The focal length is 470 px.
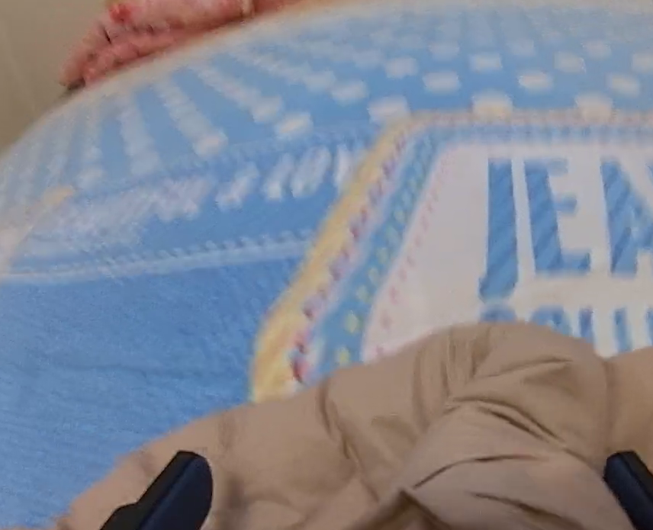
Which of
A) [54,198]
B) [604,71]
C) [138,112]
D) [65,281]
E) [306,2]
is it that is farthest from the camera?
[306,2]

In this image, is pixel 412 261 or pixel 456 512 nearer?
pixel 456 512

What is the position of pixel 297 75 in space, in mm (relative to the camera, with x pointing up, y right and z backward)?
(200, -35, -464)

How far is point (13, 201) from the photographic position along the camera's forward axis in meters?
0.485

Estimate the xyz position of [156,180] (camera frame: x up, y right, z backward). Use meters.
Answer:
(0.070, -0.138, -0.356)

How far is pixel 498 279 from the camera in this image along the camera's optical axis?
0.604 feet

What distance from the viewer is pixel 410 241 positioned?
21.6cm

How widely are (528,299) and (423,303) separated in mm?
43

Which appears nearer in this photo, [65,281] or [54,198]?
[65,281]

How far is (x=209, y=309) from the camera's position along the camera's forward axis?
0.715 feet

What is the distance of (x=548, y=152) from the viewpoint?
0.816 feet

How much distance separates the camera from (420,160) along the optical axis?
0.886 ft

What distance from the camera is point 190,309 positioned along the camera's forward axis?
22.2 centimetres

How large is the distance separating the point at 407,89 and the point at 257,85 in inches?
7.23

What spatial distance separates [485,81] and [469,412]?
32.5cm

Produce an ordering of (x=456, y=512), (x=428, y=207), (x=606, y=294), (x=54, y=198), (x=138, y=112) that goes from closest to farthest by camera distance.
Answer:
(x=456, y=512) → (x=606, y=294) → (x=428, y=207) → (x=54, y=198) → (x=138, y=112)

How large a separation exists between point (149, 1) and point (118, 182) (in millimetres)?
752

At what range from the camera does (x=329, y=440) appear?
0.123 metres

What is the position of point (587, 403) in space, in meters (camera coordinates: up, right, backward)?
(-0.033, 0.062, -0.096)

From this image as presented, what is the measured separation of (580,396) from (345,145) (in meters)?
0.244

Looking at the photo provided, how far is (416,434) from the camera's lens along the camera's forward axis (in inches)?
4.46

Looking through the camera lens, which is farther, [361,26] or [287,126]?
[361,26]

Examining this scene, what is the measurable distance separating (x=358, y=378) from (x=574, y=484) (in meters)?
0.071
